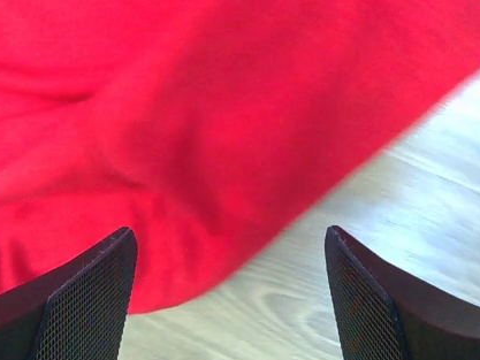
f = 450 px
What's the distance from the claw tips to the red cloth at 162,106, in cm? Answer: About 6.7 centimeters.
